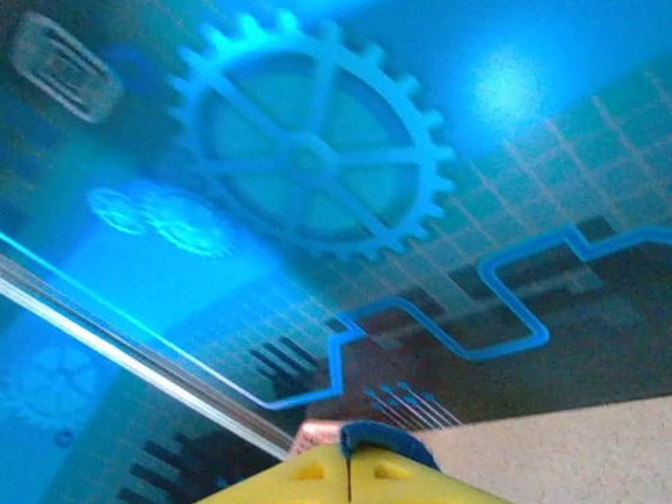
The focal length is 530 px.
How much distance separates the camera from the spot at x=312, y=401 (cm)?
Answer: 92.9cm
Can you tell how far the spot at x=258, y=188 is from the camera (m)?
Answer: 0.576m
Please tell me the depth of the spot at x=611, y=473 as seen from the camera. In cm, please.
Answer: 60.2cm
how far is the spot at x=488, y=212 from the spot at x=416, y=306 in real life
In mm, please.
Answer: 180mm
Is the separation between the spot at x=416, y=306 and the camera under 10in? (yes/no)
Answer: no
